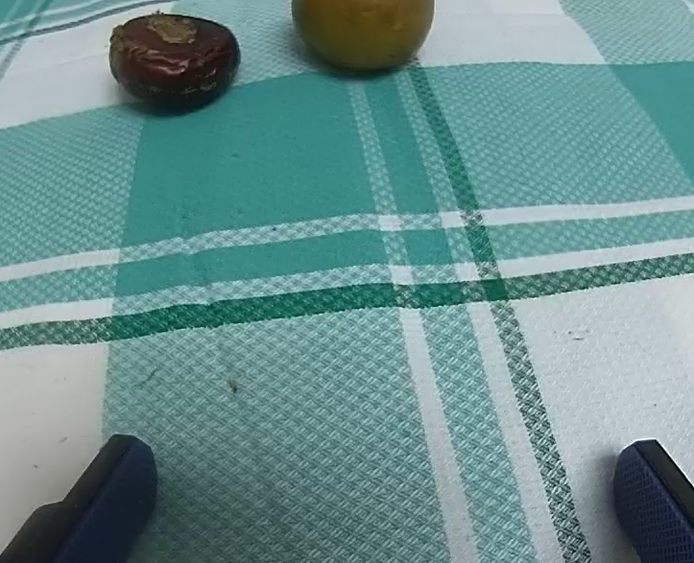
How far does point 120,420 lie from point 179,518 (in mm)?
27

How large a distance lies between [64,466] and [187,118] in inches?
4.61

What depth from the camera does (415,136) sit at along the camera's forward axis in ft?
0.57

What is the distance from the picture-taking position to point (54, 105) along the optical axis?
0.20 m

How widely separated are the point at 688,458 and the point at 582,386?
0.098 feet

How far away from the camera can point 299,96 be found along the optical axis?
18.8 cm

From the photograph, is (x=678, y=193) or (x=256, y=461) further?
(x=678, y=193)

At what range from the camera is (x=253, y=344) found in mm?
132

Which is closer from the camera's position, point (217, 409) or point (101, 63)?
point (217, 409)

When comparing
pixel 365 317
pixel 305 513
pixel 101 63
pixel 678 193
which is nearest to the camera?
pixel 305 513

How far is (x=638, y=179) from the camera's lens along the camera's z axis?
0.16 meters

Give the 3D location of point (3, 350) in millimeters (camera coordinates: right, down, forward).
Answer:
(-88, 17, 133)

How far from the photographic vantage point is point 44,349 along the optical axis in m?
0.13

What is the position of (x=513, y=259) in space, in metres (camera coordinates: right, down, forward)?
(0.041, -0.006, 0.144)

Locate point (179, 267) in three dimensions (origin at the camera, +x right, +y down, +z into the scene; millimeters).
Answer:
(-42, -4, 147)

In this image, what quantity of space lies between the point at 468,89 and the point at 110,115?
0.403 feet

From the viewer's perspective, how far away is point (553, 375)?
0.405ft

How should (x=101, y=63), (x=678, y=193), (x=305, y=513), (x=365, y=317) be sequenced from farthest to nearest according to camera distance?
(x=101, y=63) → (x=678, y=193) → (x=365, y=317) → (x=305, y=513)

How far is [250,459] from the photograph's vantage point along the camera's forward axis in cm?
11.5

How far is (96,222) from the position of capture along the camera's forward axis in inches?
6.22

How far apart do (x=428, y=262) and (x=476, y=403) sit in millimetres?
39

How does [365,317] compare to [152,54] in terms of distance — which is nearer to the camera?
[365,317]

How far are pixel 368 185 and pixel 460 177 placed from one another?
26mm
